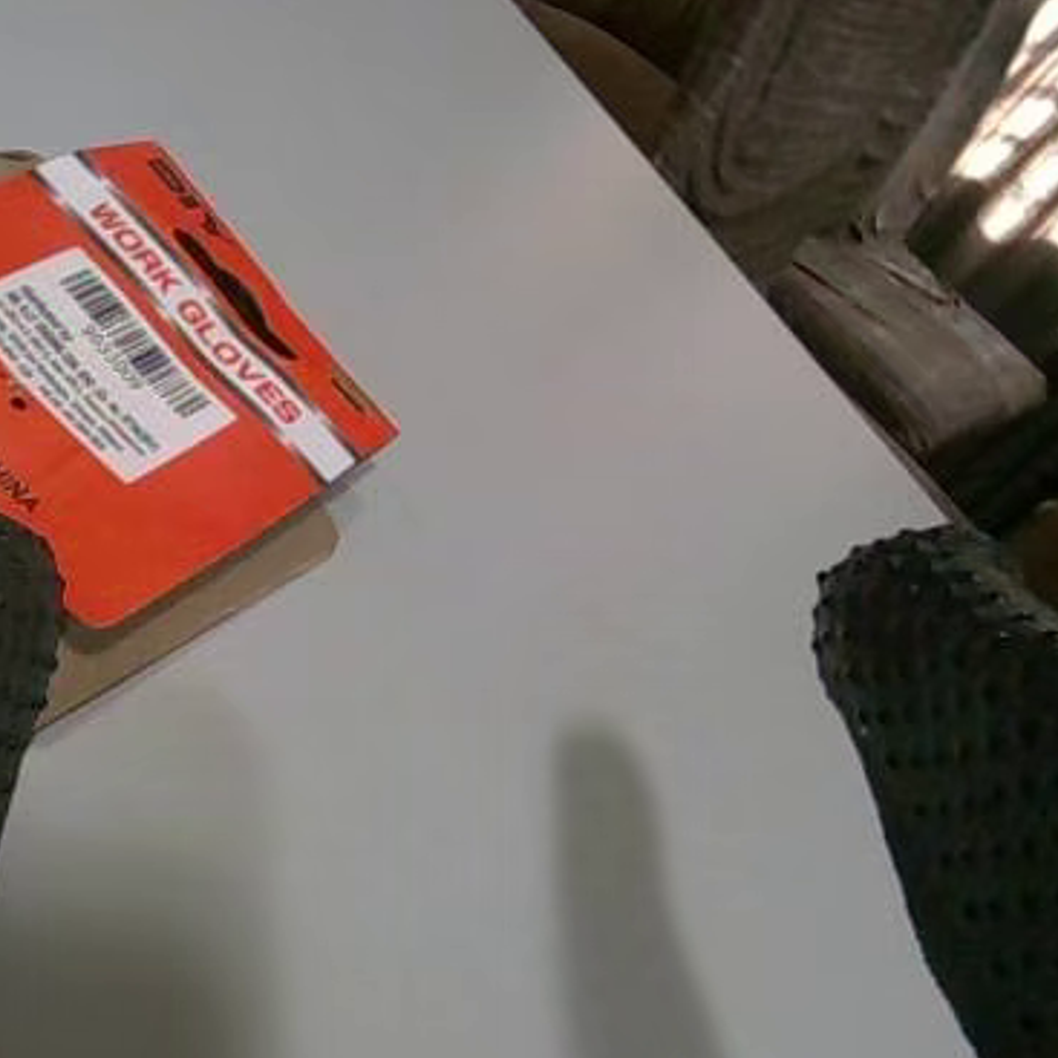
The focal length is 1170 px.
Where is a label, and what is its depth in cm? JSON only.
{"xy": [70, 335], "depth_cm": 15.2}
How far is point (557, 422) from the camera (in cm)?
21.7
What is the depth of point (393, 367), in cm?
19.9
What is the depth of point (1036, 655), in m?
0.075
